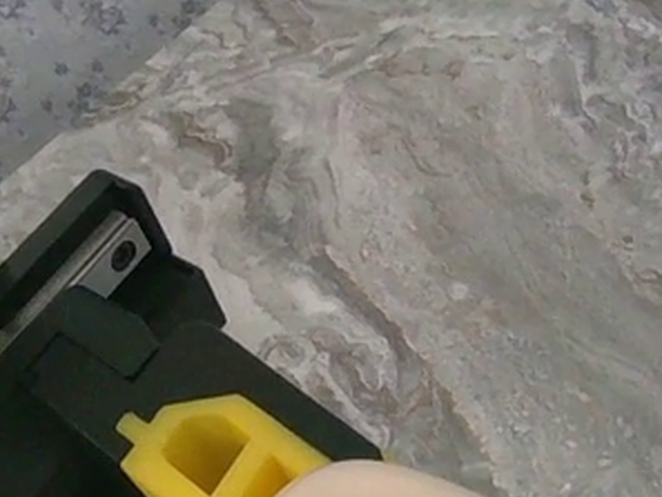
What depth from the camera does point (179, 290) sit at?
0.543 ft

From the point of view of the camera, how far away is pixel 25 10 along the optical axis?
651 millimetres

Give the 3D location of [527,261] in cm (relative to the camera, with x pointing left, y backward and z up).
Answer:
(-9.8, -44.6, -0.7)

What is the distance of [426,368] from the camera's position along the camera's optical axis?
16.92 inches

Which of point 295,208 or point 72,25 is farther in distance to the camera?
point 72,25

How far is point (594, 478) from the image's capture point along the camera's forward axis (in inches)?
14.65

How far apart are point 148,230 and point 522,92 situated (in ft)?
1.291

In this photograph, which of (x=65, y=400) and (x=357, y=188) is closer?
(x=65, y=400)

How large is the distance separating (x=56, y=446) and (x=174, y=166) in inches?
18.35

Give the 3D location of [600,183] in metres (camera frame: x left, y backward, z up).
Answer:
(-0.138, -0.459, 0.033)

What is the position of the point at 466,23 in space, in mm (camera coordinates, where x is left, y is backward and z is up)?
(-87, -570, 146)

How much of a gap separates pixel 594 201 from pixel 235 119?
0.830 ft

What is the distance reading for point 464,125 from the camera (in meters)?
0.517

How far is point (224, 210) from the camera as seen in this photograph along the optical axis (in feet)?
1.793

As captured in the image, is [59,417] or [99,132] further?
[99,132]

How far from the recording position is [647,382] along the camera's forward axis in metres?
0.388

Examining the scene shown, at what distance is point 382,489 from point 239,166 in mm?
474

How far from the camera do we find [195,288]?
0.550 ft

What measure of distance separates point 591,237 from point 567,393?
8.6cm

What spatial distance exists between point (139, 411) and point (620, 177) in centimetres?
37.9

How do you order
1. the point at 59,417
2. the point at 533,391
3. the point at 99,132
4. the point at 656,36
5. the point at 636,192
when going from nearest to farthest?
the point at 59,417, the point at 533,391, the point at 636,192, the point at 656,36, the point at 99,132

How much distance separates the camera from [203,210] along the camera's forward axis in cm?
55.2

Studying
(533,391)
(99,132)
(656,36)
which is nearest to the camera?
(533,391)
